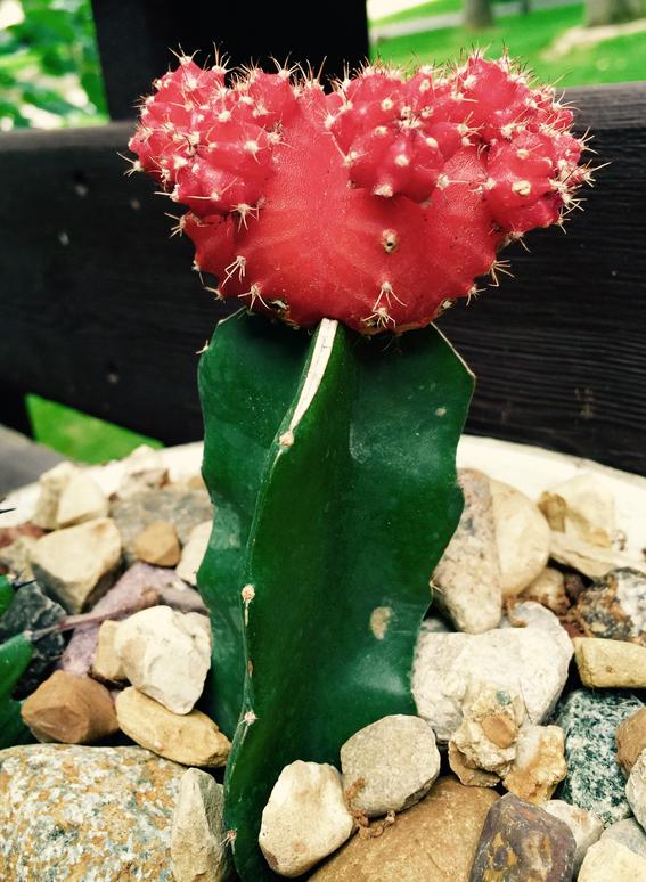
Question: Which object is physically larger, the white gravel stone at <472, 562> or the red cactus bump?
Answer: the red cactus bump

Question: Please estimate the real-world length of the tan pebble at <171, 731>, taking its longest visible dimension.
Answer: 16mm

